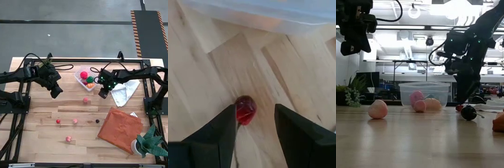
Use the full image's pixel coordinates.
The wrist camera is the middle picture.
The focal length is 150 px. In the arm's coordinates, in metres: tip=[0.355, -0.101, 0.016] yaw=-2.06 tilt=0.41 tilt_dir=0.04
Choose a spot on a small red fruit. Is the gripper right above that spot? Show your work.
Small red fruit: pixel (245, 109)
Spot straight below the gripper: (261, 105)
Offset right in the picture ≈ -0.012 m
Offset up in the picture ≈ -0.003 m
Picture right, in the arm's axes = (cos(yaw), sin(yaw)) = (cos(-2.06), sin(-2.06)) = (-0.470, -0.883)
Picture up, in the arm's axes = (-sin(yaw), cos(yaw)) = (0.883, -0.470)
Move = offset right * picture right + offset up * picture up = -0.012 * (-0.470, -0.883) + (-0.003) * (0.883, -0.470) = (0.003, 0.012) m
Goal = tip + move = (0.355, -0.101) + (0.003, 0.012) = (0.358, -0.089) m
Distance to move = sqrt(0.003^2 + 0.012^2) = 0.012 m
Lined up (within 0.02 m)? 0.012 < 0.02, so yes
